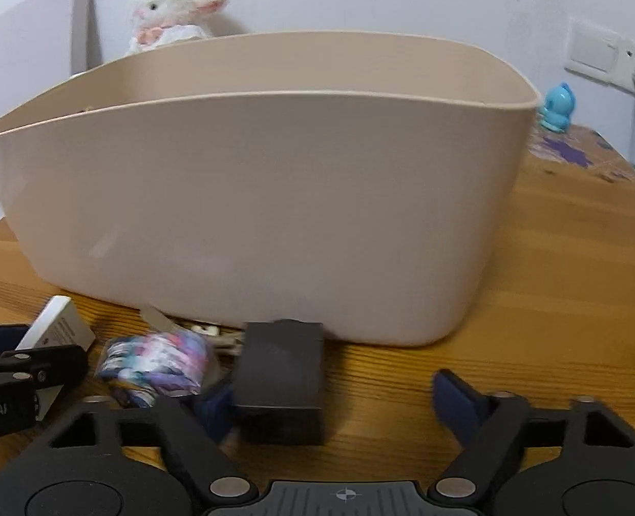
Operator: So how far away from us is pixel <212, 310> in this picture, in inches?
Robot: 6.7in, roughly.
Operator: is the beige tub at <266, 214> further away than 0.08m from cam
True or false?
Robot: true
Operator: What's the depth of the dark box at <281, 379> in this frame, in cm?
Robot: Close to 12.7cm.
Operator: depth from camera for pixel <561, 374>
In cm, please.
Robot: Depth: 15.1cm.
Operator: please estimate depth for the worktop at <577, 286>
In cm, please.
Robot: Roughly 20.0cm from the viewpoint.
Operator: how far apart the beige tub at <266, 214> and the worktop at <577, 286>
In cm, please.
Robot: About 19.7cm apart.
